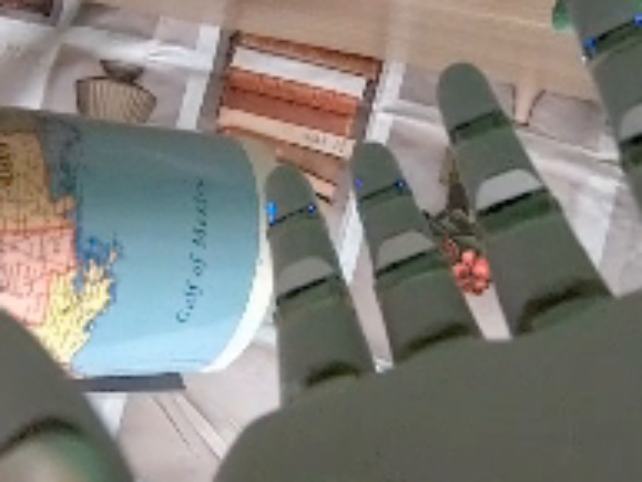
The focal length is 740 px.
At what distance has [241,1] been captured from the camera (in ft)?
1.812

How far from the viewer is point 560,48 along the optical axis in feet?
1.566

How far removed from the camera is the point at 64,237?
31.2 cm

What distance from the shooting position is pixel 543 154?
61.1cm

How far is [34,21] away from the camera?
27.62 inches

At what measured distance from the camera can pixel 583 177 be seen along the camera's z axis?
0.604 meters

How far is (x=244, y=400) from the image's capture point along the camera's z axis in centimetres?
65.7

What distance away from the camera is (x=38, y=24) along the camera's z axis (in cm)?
70.0
